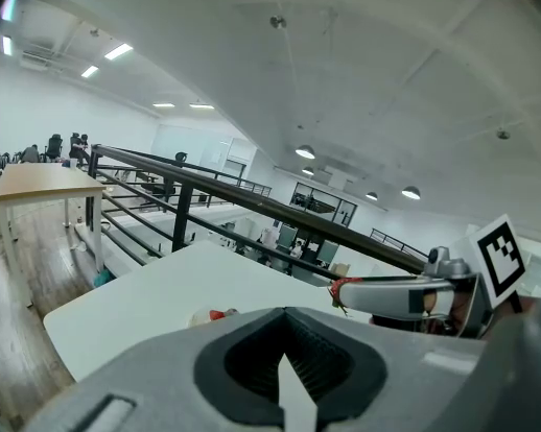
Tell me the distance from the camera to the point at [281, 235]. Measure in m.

About 8.68 metres.

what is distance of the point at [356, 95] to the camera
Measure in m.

I'd say 2.69 metres.

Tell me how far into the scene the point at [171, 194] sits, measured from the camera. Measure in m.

The point at [171, 194] sits about 2.62 metres away.

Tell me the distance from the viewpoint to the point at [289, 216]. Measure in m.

I'd estimate 0.68 metres.

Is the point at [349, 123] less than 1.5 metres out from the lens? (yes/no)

no

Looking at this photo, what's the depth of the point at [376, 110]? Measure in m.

Roughly 2.78 metres.

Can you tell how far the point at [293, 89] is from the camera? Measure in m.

The depth is 3.26 metres.

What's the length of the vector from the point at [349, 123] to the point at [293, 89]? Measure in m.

It's about 1.67 metres.

